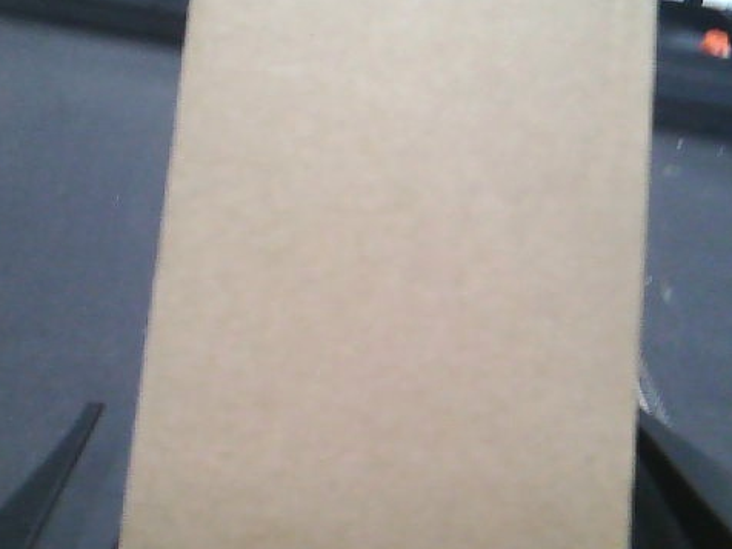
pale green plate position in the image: No pale green plate in view.
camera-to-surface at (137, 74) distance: 0.86 m.
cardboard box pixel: (391, 285)
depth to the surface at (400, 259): 0.09 m.
